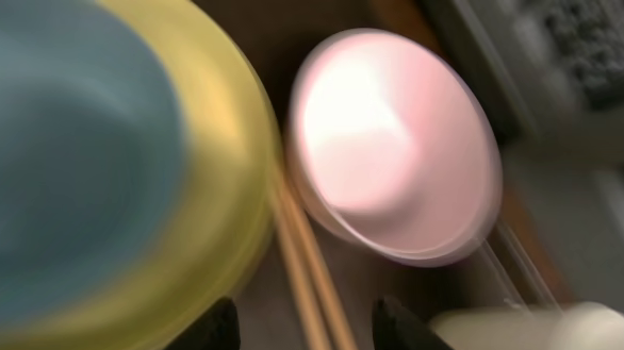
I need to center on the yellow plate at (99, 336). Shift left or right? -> Left
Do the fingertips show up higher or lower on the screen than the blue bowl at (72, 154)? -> Lower
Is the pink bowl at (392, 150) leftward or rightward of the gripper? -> Right
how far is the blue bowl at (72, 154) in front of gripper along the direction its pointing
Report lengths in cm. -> 7.6 cm
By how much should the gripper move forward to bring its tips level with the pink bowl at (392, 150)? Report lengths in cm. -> 14.2 cm
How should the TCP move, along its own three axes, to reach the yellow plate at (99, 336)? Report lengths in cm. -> 8.0 cm to the left, 3.9 cm down, 2.6 cm forward
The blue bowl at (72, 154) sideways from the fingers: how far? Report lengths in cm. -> 10.3 cm to the left
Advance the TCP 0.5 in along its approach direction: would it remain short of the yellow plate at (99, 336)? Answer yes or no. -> Yes
